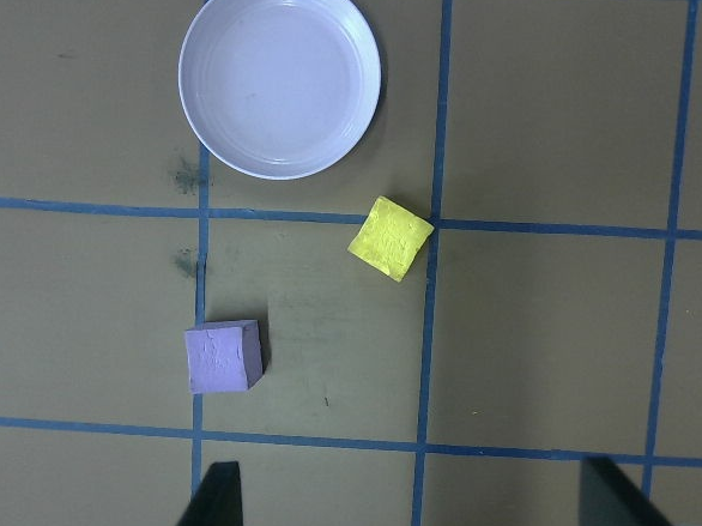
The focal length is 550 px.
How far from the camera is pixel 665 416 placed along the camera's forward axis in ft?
1.86

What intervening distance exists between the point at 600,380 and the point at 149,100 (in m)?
0.55

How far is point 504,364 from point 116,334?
0.41m

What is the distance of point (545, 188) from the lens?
22.08 inches

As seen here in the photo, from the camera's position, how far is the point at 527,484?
58.2 centimetres

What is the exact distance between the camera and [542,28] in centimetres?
55.1

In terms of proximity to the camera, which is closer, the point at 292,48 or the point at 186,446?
the point at 292,48

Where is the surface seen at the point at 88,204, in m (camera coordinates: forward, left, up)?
(0.590, 0.276, 0.062)

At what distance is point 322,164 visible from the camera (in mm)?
550

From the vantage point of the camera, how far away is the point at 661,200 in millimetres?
554

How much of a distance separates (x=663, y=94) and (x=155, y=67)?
516mm

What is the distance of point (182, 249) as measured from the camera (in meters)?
0.59

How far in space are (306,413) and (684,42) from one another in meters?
0.54

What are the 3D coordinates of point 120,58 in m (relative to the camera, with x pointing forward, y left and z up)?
(0.577, 0.237, 0.211)

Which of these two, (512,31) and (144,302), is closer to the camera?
(512,31)

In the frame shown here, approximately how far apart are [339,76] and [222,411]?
0.37 metres

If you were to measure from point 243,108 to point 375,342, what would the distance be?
0.28m

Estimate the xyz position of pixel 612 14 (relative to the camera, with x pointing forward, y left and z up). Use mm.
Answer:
(546, -261, 247)

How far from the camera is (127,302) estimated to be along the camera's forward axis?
0.59 metres

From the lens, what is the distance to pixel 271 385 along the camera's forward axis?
59.1cm
